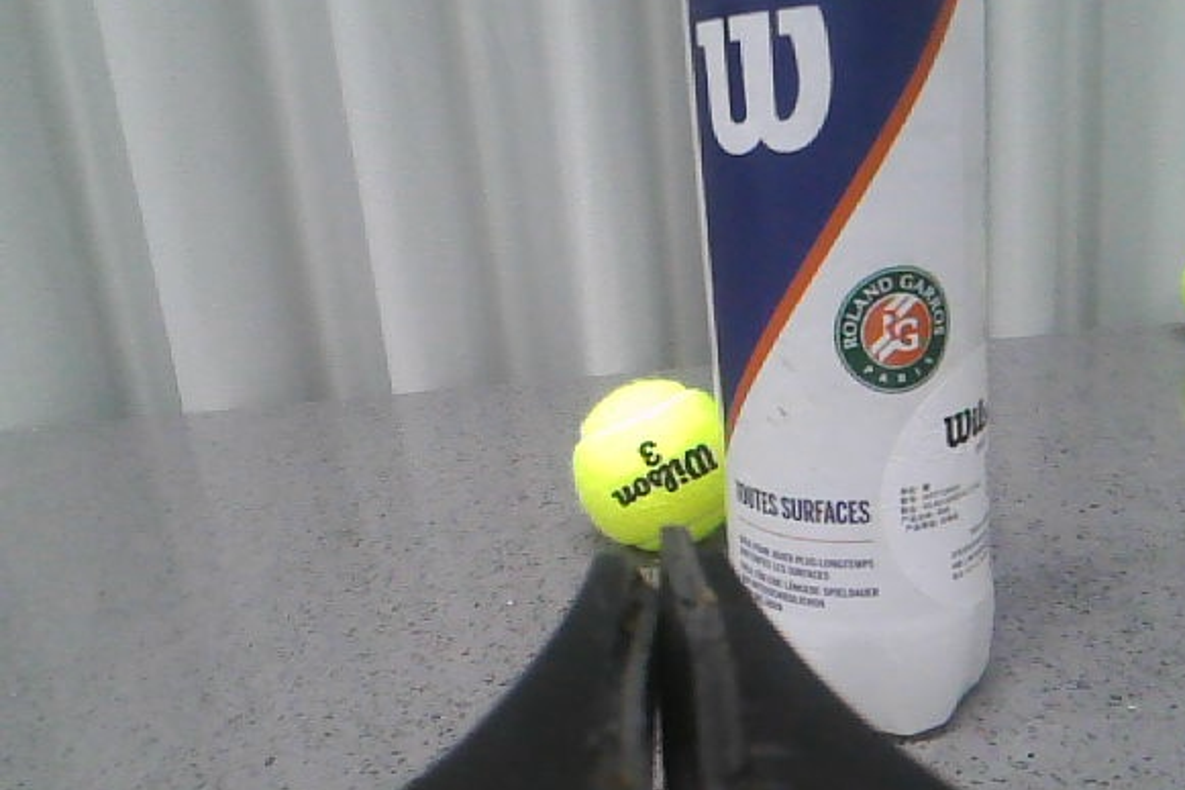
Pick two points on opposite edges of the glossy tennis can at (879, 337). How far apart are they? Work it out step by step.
Real size ≈ 6.8 cm
Edges: (712, 340), (983, 336)
Size in pixels = √((983 − 712)² + (340 − 336)²) = 271 px
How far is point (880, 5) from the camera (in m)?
0.21
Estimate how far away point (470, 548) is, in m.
0.42
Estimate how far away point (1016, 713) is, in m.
0.28
